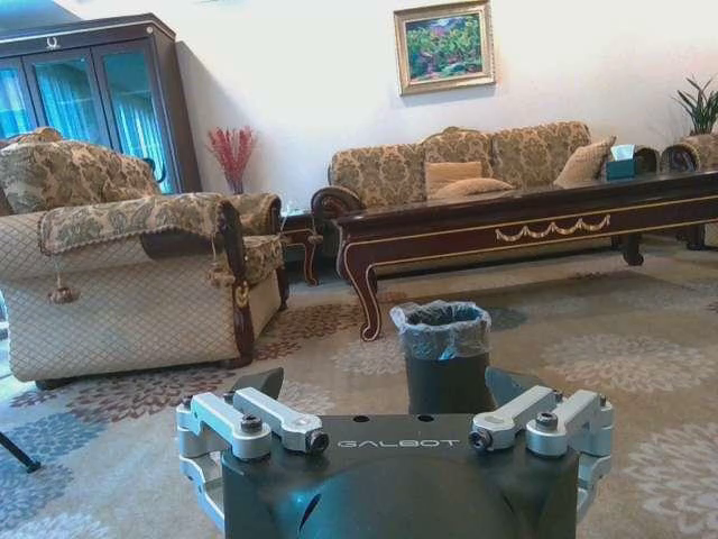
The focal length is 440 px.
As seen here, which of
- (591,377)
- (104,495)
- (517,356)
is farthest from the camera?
(517,356)

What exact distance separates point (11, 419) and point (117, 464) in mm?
666

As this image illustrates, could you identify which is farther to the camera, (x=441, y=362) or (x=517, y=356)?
(x=517, y=356)

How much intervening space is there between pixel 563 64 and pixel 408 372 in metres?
3.56

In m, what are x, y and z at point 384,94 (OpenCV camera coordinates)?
(0.188, -1.507, 3.686)

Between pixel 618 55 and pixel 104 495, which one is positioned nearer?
pixel 104 495

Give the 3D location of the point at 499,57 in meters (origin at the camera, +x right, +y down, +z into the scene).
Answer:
(1.140, -1.796, 3.631)

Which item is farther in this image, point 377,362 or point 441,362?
point 377,362

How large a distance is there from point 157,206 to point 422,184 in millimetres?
2385

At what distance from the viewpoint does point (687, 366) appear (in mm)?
1244

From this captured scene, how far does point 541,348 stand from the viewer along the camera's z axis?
1510mm

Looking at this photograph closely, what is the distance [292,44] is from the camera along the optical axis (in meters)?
3.62

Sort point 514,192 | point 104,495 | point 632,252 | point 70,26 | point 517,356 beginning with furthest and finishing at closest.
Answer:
point 70,26, point 632,252, point 514,192, point 517,356, point 104,495

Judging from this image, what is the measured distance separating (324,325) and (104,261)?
990 millimetres

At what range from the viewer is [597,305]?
1879 mm

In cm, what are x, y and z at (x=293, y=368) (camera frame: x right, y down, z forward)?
(-25.2, 34.5, 163.2)

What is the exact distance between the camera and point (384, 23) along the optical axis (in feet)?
11.77

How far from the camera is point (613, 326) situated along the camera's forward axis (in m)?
1.62

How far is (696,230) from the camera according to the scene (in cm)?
254.3

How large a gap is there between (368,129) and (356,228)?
7.417ft

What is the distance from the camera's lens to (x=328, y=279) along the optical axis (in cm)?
334.1

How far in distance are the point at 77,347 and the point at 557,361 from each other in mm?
1700

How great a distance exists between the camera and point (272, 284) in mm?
2291
